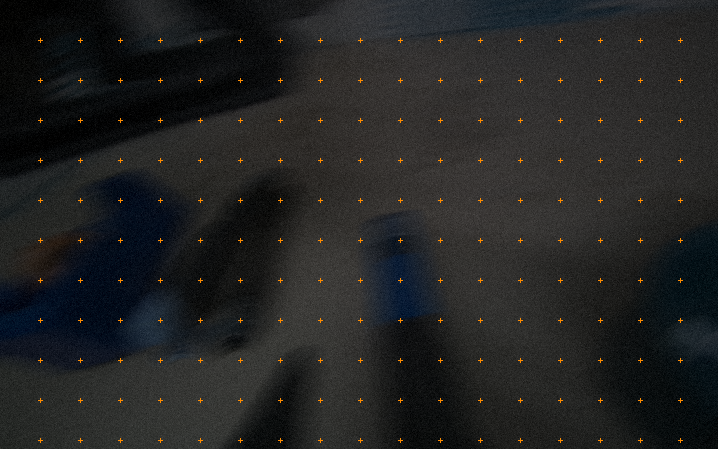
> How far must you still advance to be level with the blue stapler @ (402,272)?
~5.4 centimeters
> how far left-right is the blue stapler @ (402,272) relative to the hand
Right 2.9 centimeters
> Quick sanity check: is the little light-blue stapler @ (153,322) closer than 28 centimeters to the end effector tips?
Yes
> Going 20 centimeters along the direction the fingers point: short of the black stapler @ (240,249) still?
No
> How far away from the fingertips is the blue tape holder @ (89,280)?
~20.6 centimeters
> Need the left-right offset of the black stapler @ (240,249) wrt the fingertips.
Left 8.1 centimeters
